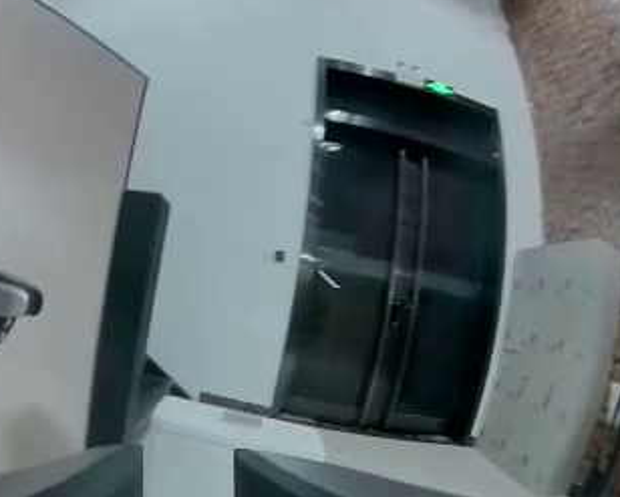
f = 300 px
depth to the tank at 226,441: 0.49 meters
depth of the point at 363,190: 2.88 meters
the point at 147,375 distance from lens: 2.07 meters
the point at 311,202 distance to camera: 2.62 meters
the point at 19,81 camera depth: 0.56 meters
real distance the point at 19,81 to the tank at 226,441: 1.10 meters
